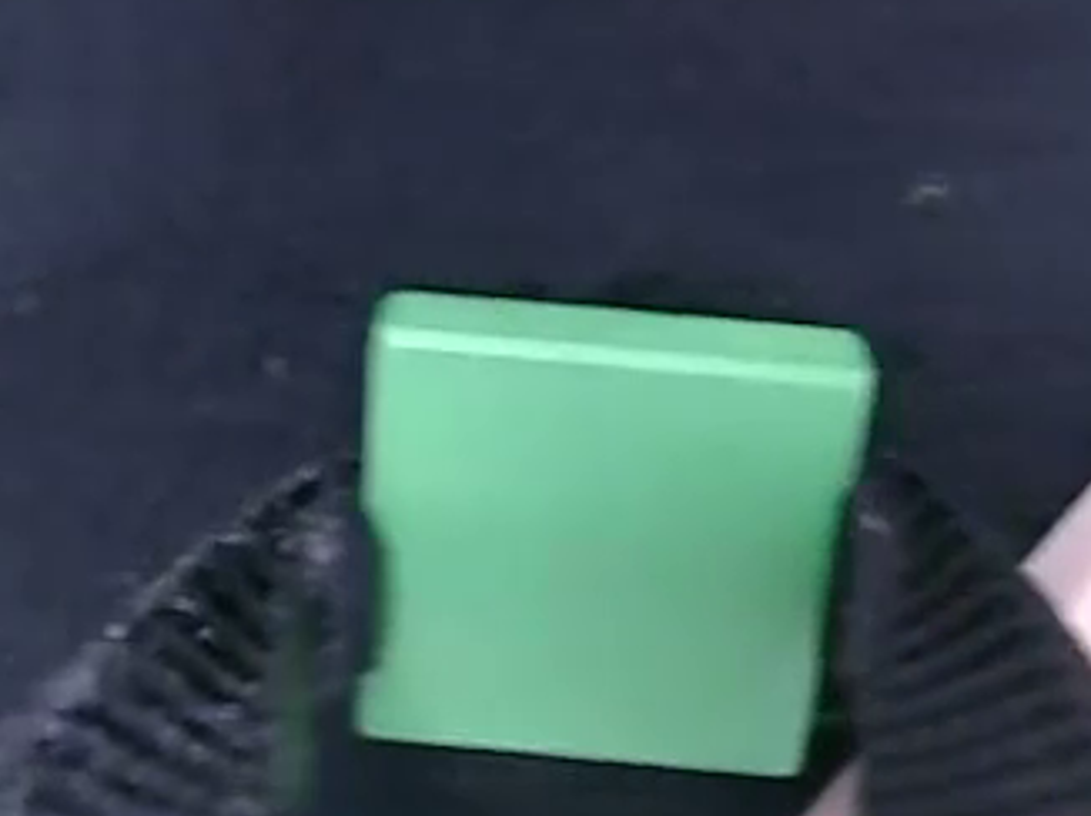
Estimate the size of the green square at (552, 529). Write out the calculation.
Actual size: about 3.5 cm
Edge pixels: (368, 513), (831, 555)
Apparent size = sqrt((831 - 368)^2 + (555 - 513)^2) = 465 px
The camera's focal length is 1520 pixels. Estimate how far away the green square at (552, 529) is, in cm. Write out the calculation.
Distance = focal length * actual size / apparent size = 1520 * 3.5 / 465 = 11.4 cm
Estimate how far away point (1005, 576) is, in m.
0.109
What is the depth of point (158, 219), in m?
0.118
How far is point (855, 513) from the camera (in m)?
0.112
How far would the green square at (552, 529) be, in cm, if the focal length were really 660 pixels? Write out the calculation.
Distance = focal length * actual size / apparent size = 660 * 3.5 / 465 = 5.0 cm
